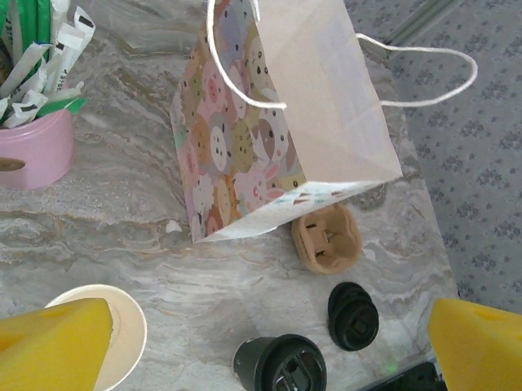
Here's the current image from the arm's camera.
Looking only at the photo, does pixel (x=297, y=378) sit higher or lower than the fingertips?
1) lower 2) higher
1) lower
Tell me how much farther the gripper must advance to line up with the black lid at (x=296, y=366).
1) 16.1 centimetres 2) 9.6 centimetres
1) 16.1 centimetres
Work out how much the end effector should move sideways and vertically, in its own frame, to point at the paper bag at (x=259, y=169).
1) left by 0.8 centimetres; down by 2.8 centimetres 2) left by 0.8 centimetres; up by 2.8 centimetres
1) left by 0.8 centimetres; down by 2.8 centimetres
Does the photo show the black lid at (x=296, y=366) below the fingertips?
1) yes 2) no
1) yes
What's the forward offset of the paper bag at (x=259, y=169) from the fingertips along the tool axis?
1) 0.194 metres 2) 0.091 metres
1) 0.194 metres
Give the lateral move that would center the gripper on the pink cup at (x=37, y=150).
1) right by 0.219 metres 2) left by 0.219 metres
2) left by 0.219 metres
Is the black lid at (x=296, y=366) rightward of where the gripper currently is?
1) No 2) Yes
2) Yes
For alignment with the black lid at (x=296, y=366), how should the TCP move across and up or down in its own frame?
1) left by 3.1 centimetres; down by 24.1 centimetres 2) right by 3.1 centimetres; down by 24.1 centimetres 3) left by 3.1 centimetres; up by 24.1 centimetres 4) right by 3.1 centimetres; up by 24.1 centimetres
2) right by 3.1 centimetres; down by 24.1 centimetres
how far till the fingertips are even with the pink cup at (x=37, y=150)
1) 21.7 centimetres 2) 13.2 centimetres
1) 21.7 centimetres
